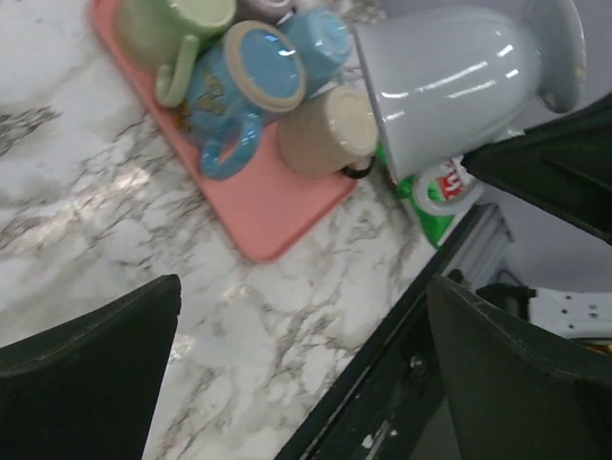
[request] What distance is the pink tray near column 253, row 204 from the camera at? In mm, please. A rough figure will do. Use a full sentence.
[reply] From the viewpoint of this photo, the pink tray near column 253, row 204 is 481 mm away.
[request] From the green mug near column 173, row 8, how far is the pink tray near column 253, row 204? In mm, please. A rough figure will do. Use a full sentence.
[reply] The green mug near column 173, row 8 and the pink tray near column 253, row 204 sit about 202 mm from each other.
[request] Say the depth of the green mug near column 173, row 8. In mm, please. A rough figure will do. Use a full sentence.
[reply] The green mug near column 173, row 8 lies at roughly 360 mm from the camera.
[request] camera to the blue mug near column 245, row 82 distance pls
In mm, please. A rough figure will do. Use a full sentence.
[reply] Along the camera's viewing axis, the blue mug near column 245, row 82 is 360 mm out.
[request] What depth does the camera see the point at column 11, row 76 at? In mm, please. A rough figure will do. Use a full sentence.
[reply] The point at column 11, row 76 has a depth from the camera of 356 mm.
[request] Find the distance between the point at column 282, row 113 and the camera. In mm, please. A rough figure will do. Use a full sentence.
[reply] Looking through the camera, the point at column 282, row 113 is about 390 mm away.
